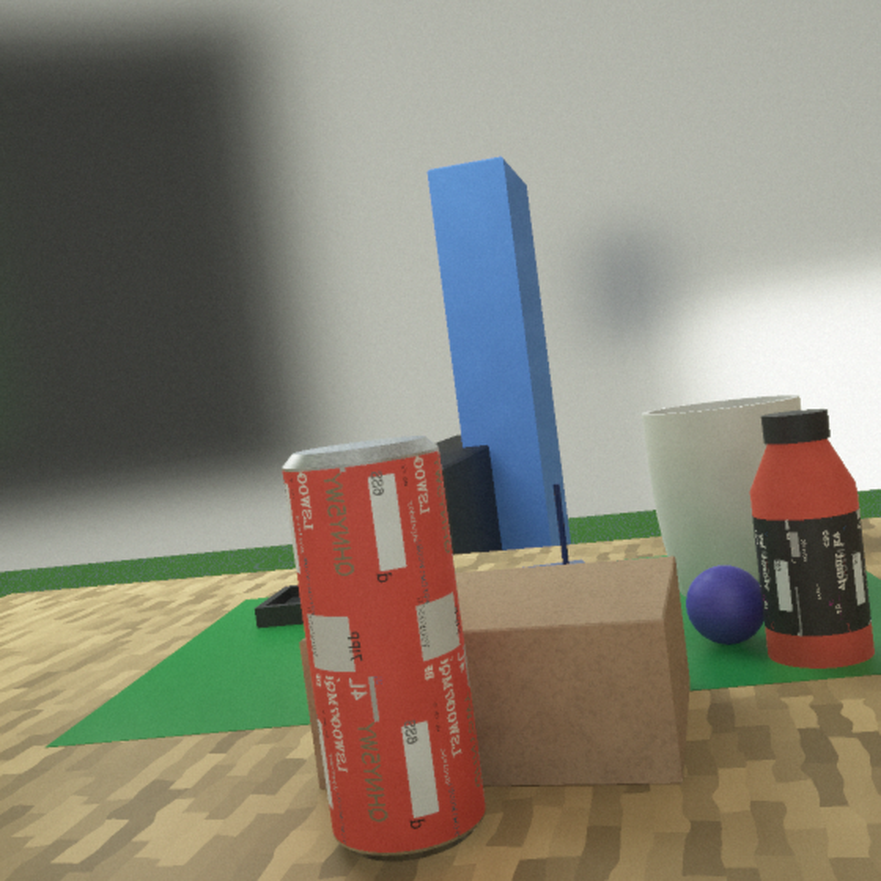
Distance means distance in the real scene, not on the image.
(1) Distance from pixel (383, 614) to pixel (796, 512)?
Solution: 22.7 centimeters
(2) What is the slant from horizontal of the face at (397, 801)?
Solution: 90 degrees
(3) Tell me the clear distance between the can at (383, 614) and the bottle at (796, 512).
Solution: 18.4 centimeters
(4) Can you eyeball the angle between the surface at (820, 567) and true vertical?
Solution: 0 degrees
